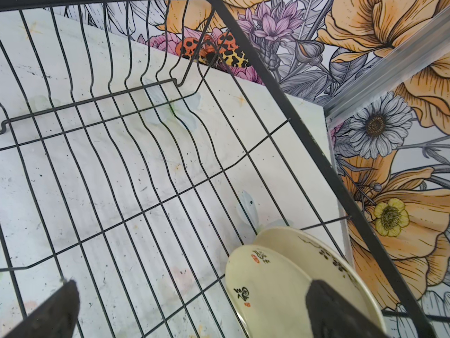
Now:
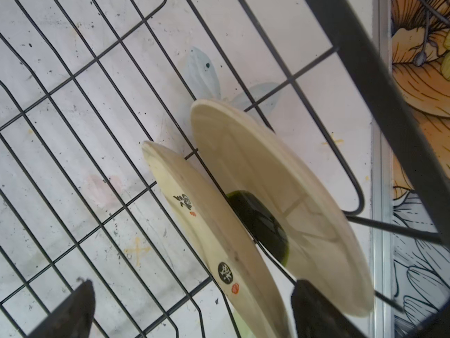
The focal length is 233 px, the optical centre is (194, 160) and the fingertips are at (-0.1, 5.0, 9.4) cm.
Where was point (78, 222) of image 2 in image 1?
[167, 301]
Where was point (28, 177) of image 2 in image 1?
[138, 258]
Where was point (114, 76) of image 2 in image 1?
[203, 199]
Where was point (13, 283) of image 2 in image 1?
out of view
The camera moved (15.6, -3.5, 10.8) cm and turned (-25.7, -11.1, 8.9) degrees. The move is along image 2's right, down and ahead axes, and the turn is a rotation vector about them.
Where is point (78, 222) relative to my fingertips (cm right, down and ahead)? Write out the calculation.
In image 1: (167, 301)
Lens distortion: small
With the camera's turn undone = (167, 301) rotated by (25.7, 11.1, -8.9) degrees = (225, 181)
Disparity in x = 225 − 78 = 147 px
Pixels from centre = 225 − 194 = 31 px
Depth = (focal length × move right − pixels from centre × move ahead) / disparity = (233 × 15.6 − 31 × 10.8) / 147 = (3634.8 − 334.8) / 147 = 3300 / 147 = 22.4 cm
Right of the camera ≈ -11.1 cm
Down from the camera ≈ 5.5 cm
From the fingertips = (right, down, depth) − fingertips = (-11.1, 5.5, 22.4) − (-0.1, 5.0, 9.4) = (-11.0, 0.5, 13.0) cm
Would closing now pinch that exact spot? no
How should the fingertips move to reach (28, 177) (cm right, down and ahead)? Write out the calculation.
In image 1: (138, 258)
Lens distortion: small
With the camera's turn undone = (138, 258) rotated by (25.7, 11.1, -8.9) degrees = (194, 151)
Disparity in x = 194 − 28 = 166 px
Pixels from centre = 194 − 194 = 0 px
Depth = (focal length × move right − pixels from centre × move ahead) / disparity = (233 × 15.6 − 0 × 10.8) / 166 = (3634.8 − 0) / 166 = 3634.8 / 166 = 21.9 cm
Right of the camera ≈ -15.5 cm
Down from the camera ≈ 1.4 cm
From the fingertips = (right, down, depth) − fingertips = (-15.5, 1.4, 21.9) − (-0.1, 5.0, 9.4) = (-15.4, -3.6, 12.5) cm
Would closing now pinch that exact spot? no
